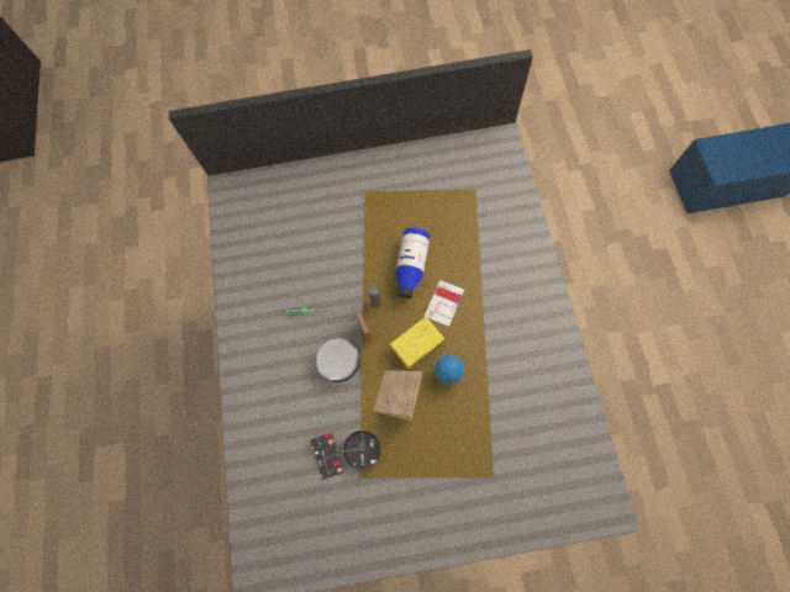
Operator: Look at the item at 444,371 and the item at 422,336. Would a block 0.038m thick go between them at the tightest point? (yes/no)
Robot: no
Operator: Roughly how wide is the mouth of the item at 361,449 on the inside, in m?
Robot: 0.069
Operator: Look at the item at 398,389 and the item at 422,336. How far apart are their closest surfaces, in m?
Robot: 0.012
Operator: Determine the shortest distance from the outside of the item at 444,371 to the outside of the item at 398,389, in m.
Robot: 0.027
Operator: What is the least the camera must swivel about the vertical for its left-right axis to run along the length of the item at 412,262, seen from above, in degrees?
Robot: 80
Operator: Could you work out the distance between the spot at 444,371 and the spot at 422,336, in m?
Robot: 0.087
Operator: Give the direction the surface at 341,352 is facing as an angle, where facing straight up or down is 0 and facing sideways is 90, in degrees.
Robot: 0
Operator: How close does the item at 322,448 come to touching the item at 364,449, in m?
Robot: 0.012
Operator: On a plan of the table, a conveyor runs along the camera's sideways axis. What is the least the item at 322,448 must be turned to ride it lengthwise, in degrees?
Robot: 72
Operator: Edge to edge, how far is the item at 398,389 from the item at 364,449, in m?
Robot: 0.041
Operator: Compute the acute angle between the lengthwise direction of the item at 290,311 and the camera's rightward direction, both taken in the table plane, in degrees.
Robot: 3
